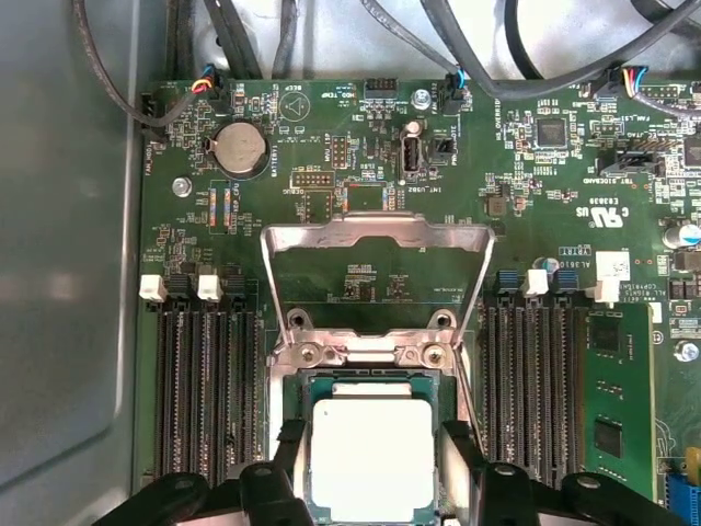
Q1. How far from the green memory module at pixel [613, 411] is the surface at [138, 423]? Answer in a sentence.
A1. It comes to 17.0 cm.

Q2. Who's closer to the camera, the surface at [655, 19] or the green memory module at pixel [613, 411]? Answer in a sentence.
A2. The nearer one is the green memory module at pixel [613, 411].

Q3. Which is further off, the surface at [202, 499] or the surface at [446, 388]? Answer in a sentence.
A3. The surface at [446, 388] lies farther out.

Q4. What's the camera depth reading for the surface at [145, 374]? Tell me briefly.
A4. Roughly 16.5 cm.

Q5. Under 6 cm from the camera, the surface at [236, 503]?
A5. no

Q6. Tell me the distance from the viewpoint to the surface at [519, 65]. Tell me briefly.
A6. Around 18.0 cm.

